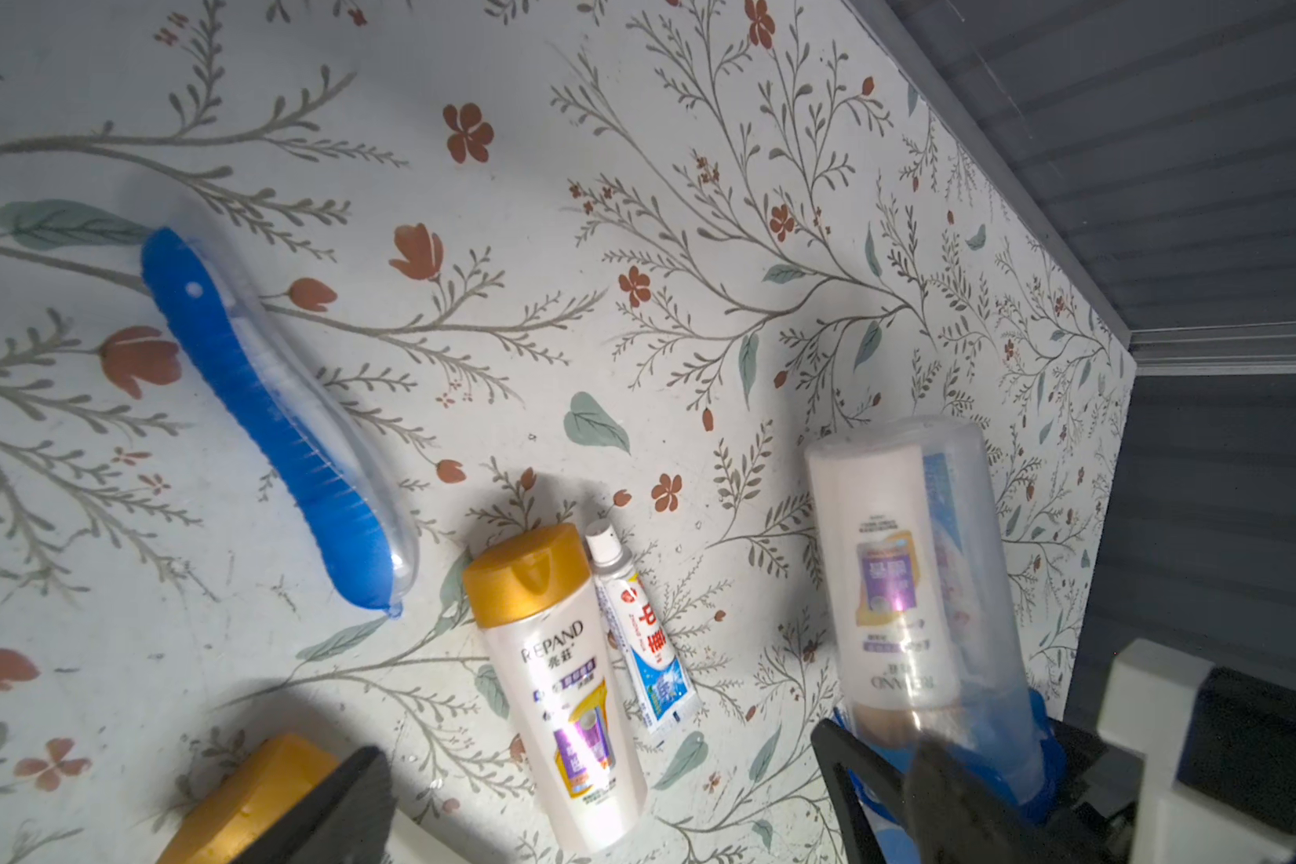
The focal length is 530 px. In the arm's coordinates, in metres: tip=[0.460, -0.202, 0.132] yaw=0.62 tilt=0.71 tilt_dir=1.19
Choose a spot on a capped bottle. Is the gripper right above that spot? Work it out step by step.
Capped bottle: at (881, 571)
Going straight down, the gripper lands at: (467, 608)
Error right in the image ~ 0.133 m
Error up in the image ~ 0.004 m
Image right, in the arm's axes = (cos(yaw), sin(yaw)) = (cos(0.62), sin(0.62)) = (0.814, 0.581)
Image up, in the arm's axes = (-sin(yaw), cos(yaw)) = (-0.581, 0.814)
Move = error right * image right + error up * image up = 0.133 * (0.814, 0.581) + 0.004 * (-0.581, 0.814) = (0.106, 0.081) m
Goal = tip + move = (0.460, -0.202) + (0.106, 0.081) = (0.566, -0.121) m
Distance to move = sqrt(0.106**2 + 0.081**2) = 0.133 m
Lined up (within 0.02 m)? 0.133 >= 0.02, so no
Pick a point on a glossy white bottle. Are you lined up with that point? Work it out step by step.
Glossy white bottle: at (558, 684)
Going straight down, the gripper lands at: (467, 608)
Error right in the image ~ 0.027 m
Error up in the image ~ -0.028 m
Image right, in the arm's axes = (cos(yaw), sin(yaw)) = (cos(0.62), sin(0.62)) = (0.814, 0.581)
Image up, in the arm's axes = (-sin(yaw), cos(yaw)) = (-0.581, 0.814)
Move = error right * image right + error up * image up = 0.027 * (0.814, 0.581) + (-0.028) * (-0.581, 0.814) = (0.038, -0.007) m
Goal = tip + move = (0.460, -0.202) + (0.038, -0.007) = (0.498, -0.209) m
Distance to move = sqrt(0.038**2 + (-0.007)**2) = 0.039 m
Lined up (within 0.02 m)? 0.039 >= 0.02, so no
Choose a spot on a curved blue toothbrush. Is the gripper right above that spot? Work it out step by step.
Curved blue toothbrush: at (273, 415)
Going straight down, the gripper lands at: (467, 608)
Error right in the image ~ -0.049 m
Error up in the image ~ 0.059 m
Image right, in the arm's axes = (cos(yaw), sin(yaw)) = (cos(0.62), sin(0.62)) = (0.814, 0.581)
Image up, in the arm's axes = (-sin(yaw), cos(yaw)) = (-0.581, 0.814)
Move = error right * image right + error up * image up = -0.049 * (0.814, 0.581) + 0.059 * (-0.581, 0.814) = (-0.074, 0.020) m
Goal = tip + move = (0.460, -0.202) + (-0.074, 0.020) = (0.386, -0.182) m
Distance to move = sqrt((-0.074)**2 + 0.020**2) = 0.077 m
Lined up (within 0.02 m)? 0.077 >= 0.02, so no
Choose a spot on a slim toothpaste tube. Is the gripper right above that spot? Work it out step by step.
Slim toothpaste tube: at (644, 644)
Going straight down, the gripper lands at: (467, 608)
Error right in the image ~ 0.069 m
Error up in the image ~ -0.029 m
Image right, in the arm's axes = (cos(yaw), sin(yaw)) = (cos(0.62), sin(0.62)) = (0.814, 0.581)
Image up, in the arm's axes = (-sin(yaw), cos(yaw)) = (-0.581, 0.814)
Move = error right * image right + error up * image up = 0.069 * (0.814, 0.581) + (-0.029) * (-0.581, 0.814) = (0.073, 0.016) m
Goal = tip + move = (0.460, -0.202) + (0.073, 0.016) = (0.533, -0.186) m
Distance to move = sqrt(0.073**2 + 0.016**2) = 0.075 m
Lined up (within 0.02 m)? 0.075 >= 0.02, so no
